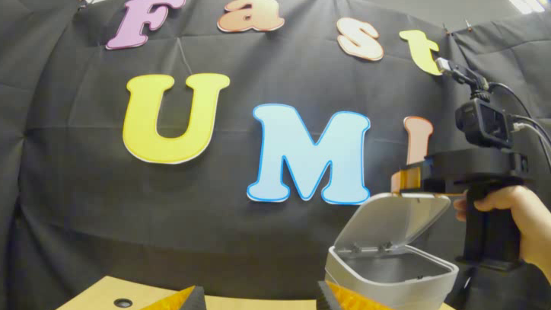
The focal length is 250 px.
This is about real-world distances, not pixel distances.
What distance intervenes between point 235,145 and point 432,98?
863 mm

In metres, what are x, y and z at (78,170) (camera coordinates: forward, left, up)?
(0.646, 0.687, -0.039)

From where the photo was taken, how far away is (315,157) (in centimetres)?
73.7

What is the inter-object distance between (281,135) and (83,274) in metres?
0.95

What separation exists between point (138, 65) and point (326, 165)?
77.3cm

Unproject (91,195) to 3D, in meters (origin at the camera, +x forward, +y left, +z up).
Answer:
(0.644, 0.621, -0.139)

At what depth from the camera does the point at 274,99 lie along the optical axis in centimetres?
76.7

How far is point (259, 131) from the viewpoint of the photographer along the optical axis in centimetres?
74.7

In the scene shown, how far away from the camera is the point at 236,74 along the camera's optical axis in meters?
0.77

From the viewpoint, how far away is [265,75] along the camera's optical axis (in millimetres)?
777

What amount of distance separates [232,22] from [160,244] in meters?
0.94

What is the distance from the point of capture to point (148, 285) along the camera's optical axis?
634 mm

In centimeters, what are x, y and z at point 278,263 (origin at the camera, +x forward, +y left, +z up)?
(70.0, -1.6, -38.9)

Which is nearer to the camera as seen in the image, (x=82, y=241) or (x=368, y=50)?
(x=82, y=241)

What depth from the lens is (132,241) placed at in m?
0.65

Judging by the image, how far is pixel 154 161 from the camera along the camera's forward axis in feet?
2.25

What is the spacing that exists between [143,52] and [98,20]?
41.9 cm

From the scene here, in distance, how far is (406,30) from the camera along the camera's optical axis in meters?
0.93

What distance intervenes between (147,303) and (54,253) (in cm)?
49.7

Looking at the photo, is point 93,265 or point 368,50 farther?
point 368,50
